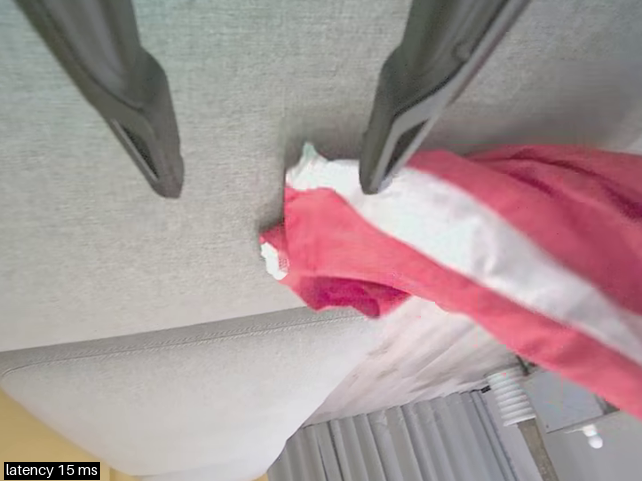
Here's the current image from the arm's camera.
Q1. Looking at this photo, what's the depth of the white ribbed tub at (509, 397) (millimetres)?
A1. Roughly 3197 mm.

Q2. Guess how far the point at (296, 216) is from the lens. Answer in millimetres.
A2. Somewhere near 231 mm.

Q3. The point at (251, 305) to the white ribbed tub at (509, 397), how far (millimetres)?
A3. Estimated: 3291 mm.

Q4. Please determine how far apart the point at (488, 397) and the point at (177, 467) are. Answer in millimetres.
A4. I'd say 3321 mm.

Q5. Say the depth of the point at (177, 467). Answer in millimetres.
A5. Roughly 1240 mm from the viewpoint.

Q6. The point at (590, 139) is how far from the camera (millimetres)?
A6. Estimated at 275 mm.

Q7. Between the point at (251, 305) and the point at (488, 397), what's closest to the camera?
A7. The closer one is the point at (251, 305).

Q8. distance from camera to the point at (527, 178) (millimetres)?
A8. The point at (527, 178) sits about 236 mm away.

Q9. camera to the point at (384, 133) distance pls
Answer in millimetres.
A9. Somewhere near 89 mm.

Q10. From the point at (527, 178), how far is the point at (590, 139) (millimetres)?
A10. Around 74 mm.

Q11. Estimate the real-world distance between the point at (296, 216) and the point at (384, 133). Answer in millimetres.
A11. roughly 144 mm

